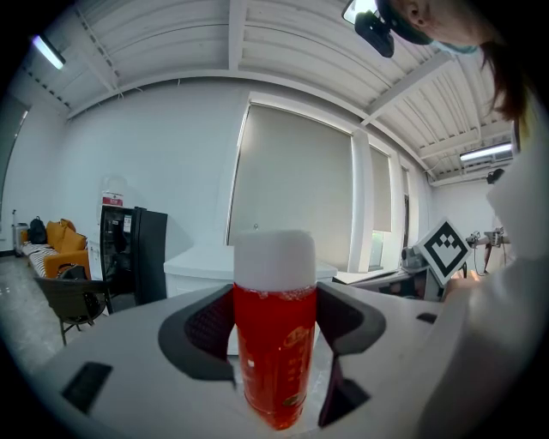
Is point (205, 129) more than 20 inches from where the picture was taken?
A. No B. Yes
B
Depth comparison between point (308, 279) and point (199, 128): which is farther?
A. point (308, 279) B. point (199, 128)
B
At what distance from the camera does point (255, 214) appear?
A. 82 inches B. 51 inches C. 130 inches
B
